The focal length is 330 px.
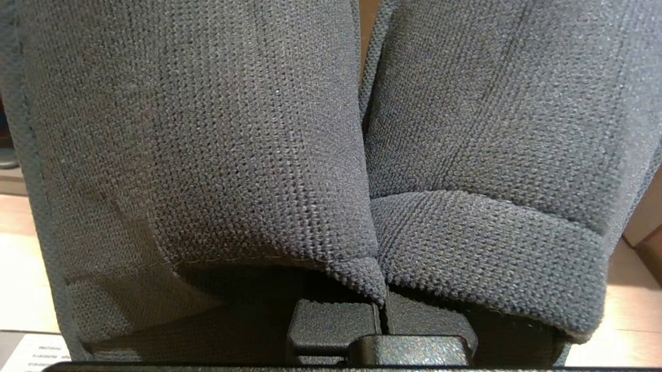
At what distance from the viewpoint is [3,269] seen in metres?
0.753

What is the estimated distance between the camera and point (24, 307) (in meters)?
0.699

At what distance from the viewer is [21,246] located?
31.40 inches

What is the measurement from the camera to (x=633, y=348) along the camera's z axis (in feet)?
2.481

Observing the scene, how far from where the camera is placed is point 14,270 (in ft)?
2.470

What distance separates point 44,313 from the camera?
0.692 metres

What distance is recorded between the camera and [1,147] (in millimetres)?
870
